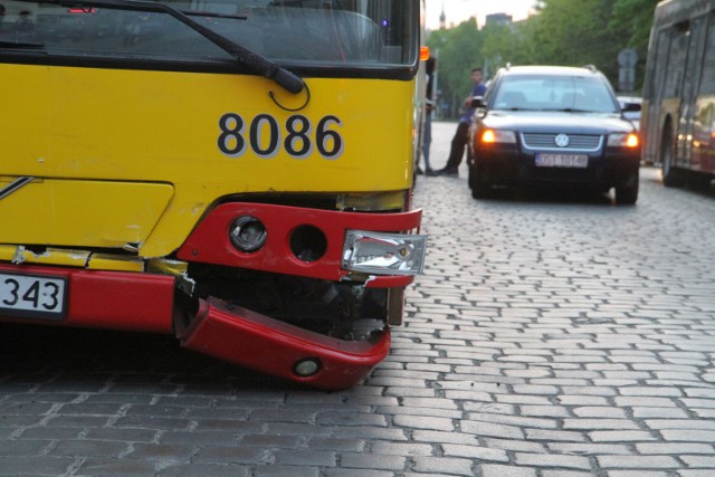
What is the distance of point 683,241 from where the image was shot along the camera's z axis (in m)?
11.9

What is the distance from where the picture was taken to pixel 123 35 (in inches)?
192

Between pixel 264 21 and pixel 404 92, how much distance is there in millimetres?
588

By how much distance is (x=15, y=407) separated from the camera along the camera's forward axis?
4.84 meters

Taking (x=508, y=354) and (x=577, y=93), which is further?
(x=577, y=93)

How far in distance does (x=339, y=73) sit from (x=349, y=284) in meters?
0.81

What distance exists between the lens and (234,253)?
4906 millimetres

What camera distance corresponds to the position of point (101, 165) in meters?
4.90

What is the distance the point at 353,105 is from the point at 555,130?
36.8 feet

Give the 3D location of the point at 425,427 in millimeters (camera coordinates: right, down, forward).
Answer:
(241, 675, 4754)

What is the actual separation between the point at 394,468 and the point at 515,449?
19.8 inches

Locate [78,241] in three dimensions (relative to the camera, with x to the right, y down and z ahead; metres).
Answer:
(-1.03, 0.01, 4.94)

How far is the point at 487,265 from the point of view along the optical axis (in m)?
9.77

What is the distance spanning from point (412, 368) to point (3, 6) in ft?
7.63

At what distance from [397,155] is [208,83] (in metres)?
0.76

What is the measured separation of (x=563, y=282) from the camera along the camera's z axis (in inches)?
352

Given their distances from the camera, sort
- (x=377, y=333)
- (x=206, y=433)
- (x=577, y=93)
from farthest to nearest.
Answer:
(x=577, y=93), (x=377, y=333), (x=206, y=433)

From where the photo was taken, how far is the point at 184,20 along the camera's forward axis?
482 centimetres

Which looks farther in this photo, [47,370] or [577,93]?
[577,93]

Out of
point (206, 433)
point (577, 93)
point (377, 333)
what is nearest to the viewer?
point (206, 433)

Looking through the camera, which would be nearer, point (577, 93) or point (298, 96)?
point (298, 96)

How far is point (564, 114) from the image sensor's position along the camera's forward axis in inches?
653

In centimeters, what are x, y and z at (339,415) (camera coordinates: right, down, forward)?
(-7, 65, 493)
